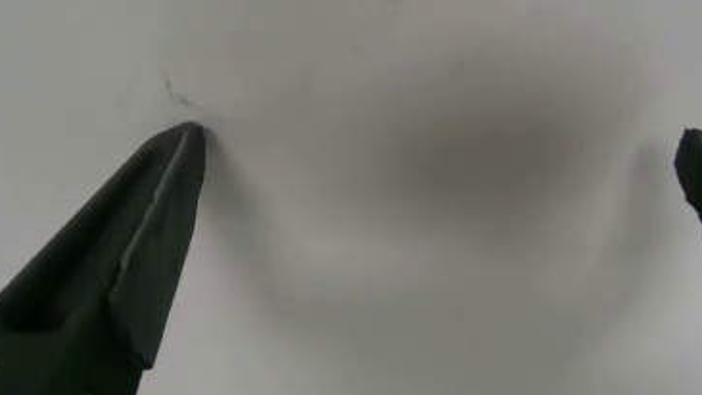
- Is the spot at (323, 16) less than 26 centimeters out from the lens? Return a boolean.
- True
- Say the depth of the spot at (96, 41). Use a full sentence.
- The camera is separated from the spot at (96, 41) by 13.4 centimeters.
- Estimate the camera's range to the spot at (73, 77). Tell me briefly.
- The spot at (73, 77) sits 13.8 centimeters from the camera.
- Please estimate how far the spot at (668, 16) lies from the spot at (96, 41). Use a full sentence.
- A straight line from the spot at (668, 16) to the spot at (96, 41) would be 12.1 centimeters long.
